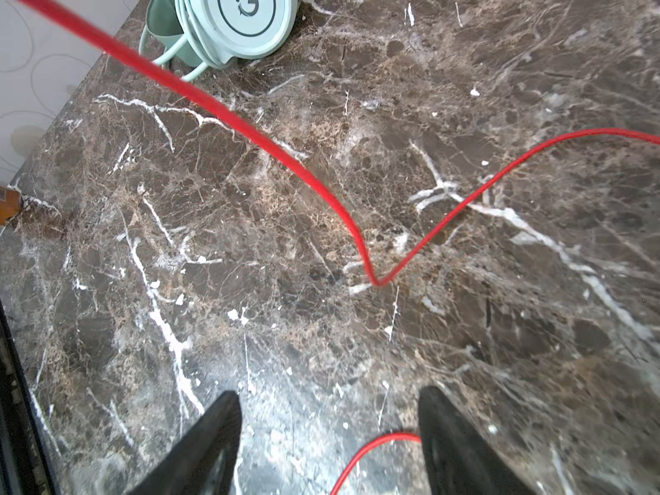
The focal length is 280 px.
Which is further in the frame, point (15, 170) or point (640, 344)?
point (15, 170)

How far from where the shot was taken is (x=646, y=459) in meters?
0.133

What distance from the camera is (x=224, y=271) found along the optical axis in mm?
249

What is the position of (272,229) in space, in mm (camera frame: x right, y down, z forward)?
(-51, -15, 243)

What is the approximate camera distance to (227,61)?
1.038ft

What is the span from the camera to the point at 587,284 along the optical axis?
0.515 feet

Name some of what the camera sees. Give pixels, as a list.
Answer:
- red cable (234,124)

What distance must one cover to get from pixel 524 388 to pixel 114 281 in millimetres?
370

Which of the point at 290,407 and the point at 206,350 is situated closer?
the point at 290,407

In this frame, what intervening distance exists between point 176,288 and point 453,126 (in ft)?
0.899

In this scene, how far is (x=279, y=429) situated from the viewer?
0.196 metres

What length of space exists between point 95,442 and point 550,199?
408 mm

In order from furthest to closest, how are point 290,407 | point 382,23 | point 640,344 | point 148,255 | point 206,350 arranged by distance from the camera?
point 148,255 → point 382,23 → point 206,350 → point 290,407 → point 640,344

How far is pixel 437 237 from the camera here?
0.192 meters

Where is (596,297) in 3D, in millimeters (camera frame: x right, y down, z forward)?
(148, 26, 154)

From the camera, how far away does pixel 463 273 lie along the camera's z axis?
181 millimetres

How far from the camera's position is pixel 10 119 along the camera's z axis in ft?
1.518

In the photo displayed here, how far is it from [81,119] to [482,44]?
539 mm
